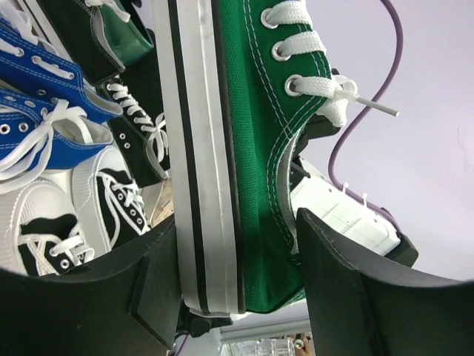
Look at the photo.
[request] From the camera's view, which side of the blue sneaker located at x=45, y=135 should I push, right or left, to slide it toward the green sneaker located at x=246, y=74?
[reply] left
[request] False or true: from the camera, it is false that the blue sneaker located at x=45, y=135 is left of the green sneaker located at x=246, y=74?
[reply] false
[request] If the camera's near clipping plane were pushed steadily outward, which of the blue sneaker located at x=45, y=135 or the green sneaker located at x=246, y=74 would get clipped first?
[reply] the green sneaker
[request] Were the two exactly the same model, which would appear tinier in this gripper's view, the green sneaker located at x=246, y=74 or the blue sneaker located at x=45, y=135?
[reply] the blue sneaker
